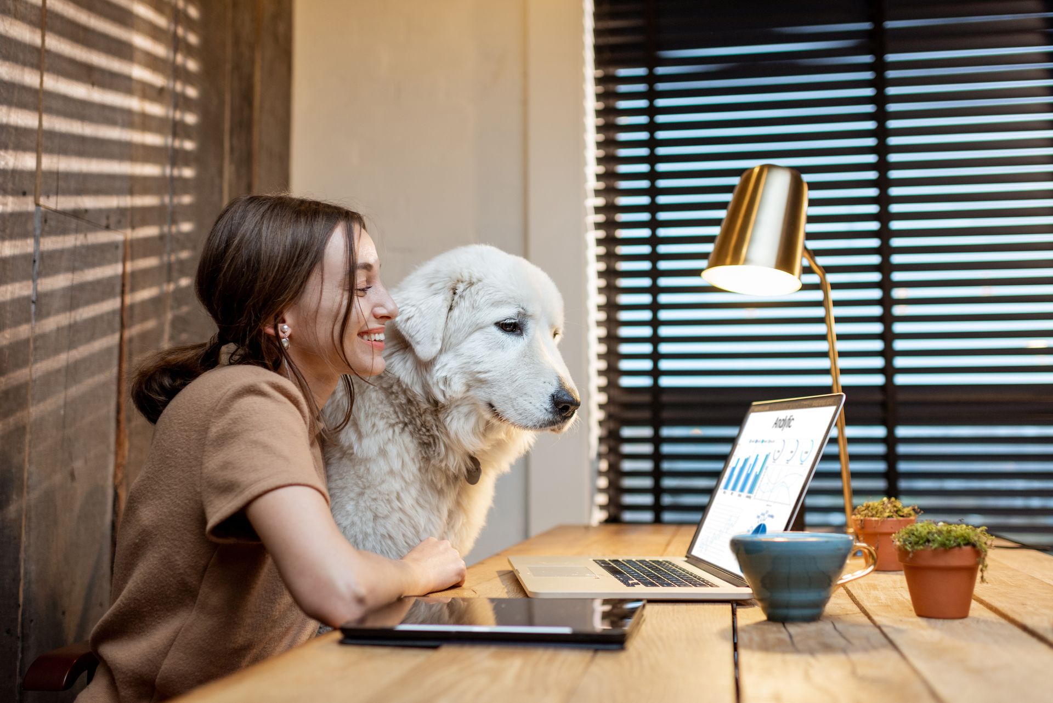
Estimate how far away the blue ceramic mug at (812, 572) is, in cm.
88.9
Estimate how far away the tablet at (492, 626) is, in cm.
80.1
